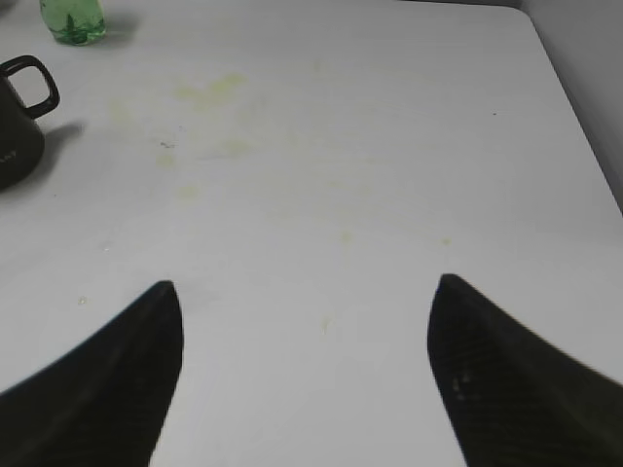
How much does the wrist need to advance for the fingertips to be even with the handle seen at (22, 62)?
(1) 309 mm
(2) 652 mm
1
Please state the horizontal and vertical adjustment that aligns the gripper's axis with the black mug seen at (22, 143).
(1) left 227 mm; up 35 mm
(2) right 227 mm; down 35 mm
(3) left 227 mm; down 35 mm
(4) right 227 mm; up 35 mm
3
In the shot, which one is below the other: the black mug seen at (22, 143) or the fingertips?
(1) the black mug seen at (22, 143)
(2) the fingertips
2
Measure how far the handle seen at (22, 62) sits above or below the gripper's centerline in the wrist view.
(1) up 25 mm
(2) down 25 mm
1
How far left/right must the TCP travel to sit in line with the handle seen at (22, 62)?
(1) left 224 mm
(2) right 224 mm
1
